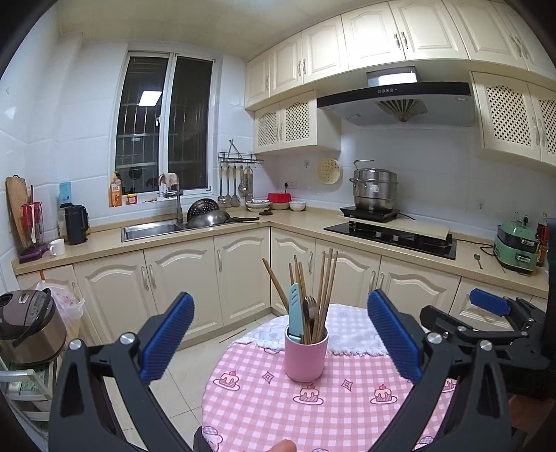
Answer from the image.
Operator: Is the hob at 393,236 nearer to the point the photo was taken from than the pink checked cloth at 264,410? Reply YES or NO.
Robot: NO
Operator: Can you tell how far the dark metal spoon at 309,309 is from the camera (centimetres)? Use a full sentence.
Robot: The depth of the dark metal spoon at 309,309 is 40 centimetres.
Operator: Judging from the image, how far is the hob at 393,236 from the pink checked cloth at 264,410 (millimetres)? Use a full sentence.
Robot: The distance separating the hob at 393,236 and the pink checked cloth at 264,410 is roughly 949 millimetres.
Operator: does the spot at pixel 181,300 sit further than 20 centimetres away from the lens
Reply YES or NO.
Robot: NO
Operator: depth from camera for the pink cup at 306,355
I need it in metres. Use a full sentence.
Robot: The depth of the pink cup at 306,355 is 0.33 metres.
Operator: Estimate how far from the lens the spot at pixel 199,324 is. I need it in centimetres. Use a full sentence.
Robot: From the viewpoint of this photo, the spot at pixel 199,324 is 125 centimetres away.
